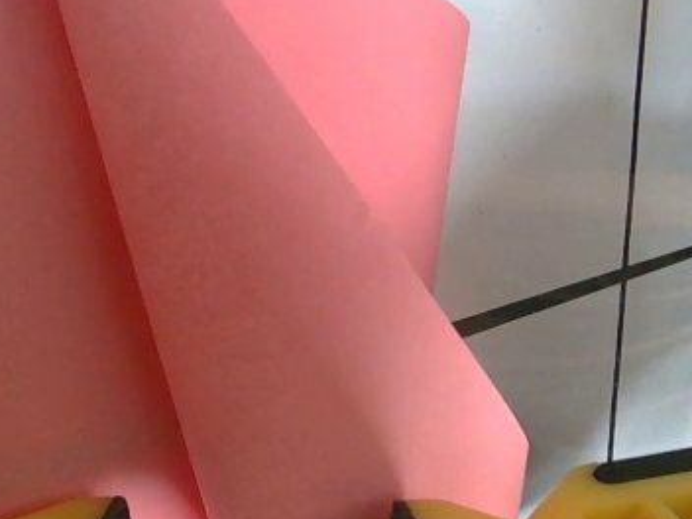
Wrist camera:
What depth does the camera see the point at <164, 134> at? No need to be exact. 9 centimeters
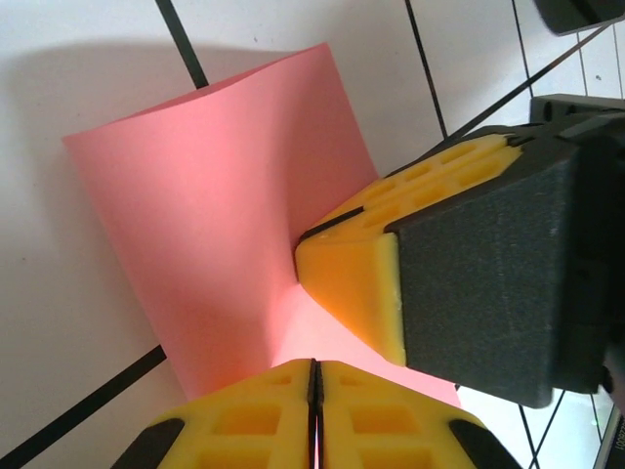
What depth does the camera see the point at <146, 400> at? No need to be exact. 9 centimeters
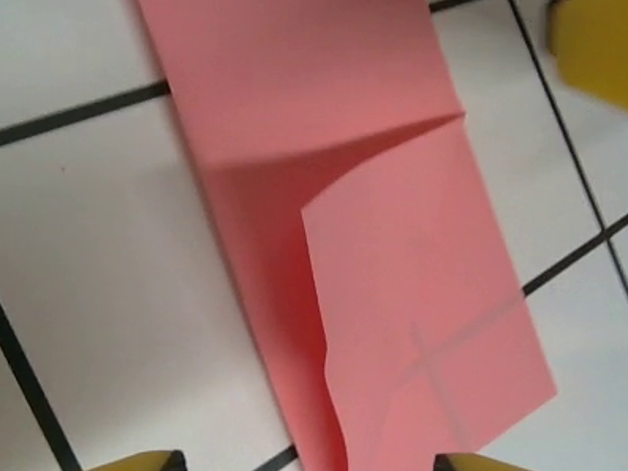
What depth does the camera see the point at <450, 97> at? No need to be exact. 21 centimeters
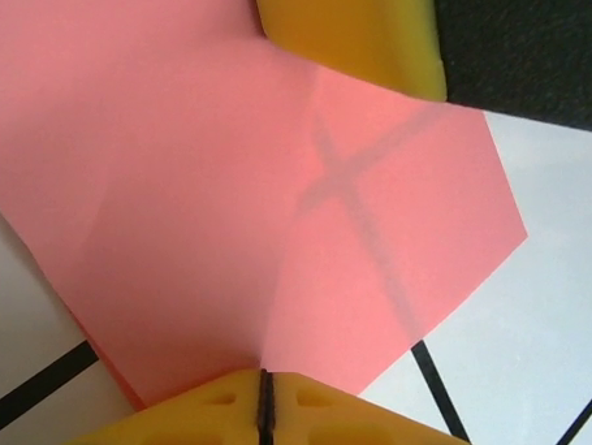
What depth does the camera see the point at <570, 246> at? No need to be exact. 14 centimeters
